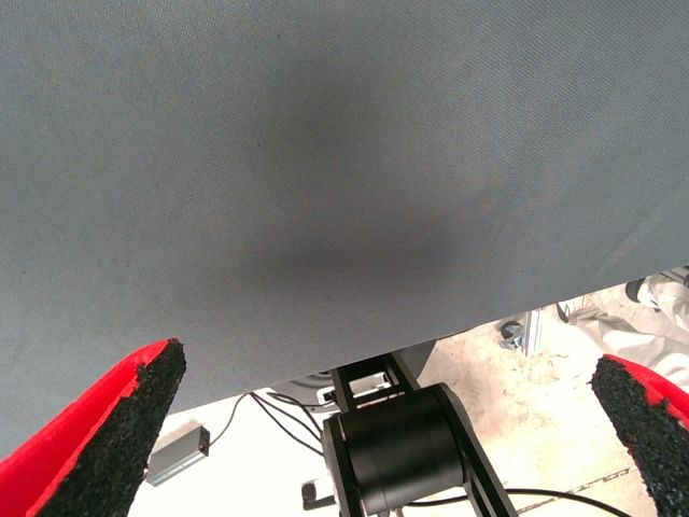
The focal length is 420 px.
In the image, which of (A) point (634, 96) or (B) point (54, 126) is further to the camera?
(A) point (634, 96)

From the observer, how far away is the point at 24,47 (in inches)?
5.15

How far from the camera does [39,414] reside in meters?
0.191

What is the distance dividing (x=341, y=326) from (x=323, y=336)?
1.0 centimetres

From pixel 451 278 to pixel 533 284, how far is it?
5.0cm

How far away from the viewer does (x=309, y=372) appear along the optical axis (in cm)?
21.8

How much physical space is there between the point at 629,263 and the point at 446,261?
0.375 ft

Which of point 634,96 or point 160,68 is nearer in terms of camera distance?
point 160,68

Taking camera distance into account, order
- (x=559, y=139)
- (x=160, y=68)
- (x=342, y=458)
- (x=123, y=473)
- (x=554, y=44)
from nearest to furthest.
1. (x=123, y=473)
2. (x=160, y=68)
3. (x=554, y=44)
4. (x=559, y=139)
5. (x=342, y=458)

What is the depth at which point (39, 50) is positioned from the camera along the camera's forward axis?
0.432 feet

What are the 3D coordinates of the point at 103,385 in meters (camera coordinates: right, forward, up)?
(-0.044, 0.074, -0.022)

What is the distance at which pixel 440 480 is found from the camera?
475mm

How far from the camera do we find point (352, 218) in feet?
0.603

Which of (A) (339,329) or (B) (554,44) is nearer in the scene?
(B) (554,44)

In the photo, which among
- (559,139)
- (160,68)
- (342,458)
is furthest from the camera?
(342,458)

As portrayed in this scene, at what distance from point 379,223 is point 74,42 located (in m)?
0.127

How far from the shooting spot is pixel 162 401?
0.085 metres

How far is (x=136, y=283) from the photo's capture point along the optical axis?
17.5 centimetres

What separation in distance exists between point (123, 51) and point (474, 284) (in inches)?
7.07

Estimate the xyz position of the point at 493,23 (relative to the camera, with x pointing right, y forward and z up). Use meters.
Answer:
(0.054, 0.159, 0.092)

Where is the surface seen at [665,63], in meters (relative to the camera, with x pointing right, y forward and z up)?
(0.139, 0.183, 0.088)

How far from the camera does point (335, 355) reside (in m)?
0.217

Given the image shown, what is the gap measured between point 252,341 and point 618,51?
207 millimetres
